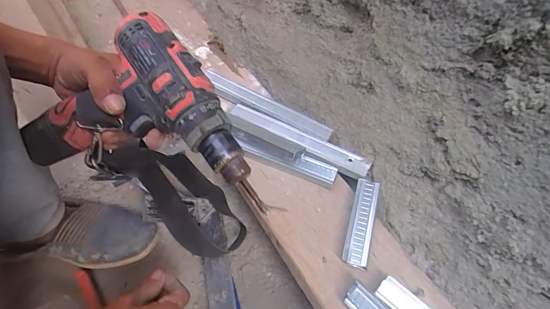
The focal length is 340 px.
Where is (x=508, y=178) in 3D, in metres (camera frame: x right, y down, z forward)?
(0.232, 0.023, 0.336)

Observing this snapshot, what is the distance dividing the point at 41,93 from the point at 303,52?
0.43 metres

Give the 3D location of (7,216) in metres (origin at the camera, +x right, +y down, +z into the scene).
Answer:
(-0.321, 0.074, 0.407)

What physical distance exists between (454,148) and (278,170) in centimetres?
21.6

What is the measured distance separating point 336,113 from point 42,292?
0.49 metres

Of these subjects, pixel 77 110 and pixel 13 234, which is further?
pixel 13 234

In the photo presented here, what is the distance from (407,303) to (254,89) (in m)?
0.37

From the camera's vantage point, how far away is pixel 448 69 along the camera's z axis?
35.0 cm

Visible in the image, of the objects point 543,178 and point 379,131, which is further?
point 379,131

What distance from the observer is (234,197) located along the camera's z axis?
1.892 ft

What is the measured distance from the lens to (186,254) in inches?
20.79

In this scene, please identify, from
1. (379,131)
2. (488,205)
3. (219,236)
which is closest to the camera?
(488,205)

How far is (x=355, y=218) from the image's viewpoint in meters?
0.41

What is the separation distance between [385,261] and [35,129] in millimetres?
399

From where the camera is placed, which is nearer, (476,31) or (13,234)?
(476,31)

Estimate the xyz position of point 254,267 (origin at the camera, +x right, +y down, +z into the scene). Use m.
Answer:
(-0.032, 0.172, 0.516)

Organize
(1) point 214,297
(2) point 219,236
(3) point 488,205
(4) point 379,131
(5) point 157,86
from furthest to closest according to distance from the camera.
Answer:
(2) point 219,236 > (1) point 214,297 > (4) point 379,131 > (3) point 488,205 > (5) point 157,86

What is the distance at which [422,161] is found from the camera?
0.39 m

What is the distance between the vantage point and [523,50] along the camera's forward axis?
0.944ft

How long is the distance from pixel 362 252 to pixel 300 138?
0.566ft

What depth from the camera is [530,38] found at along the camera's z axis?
0.28m

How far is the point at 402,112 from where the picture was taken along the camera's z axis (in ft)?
1.32

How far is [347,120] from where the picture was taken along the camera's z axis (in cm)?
47.4
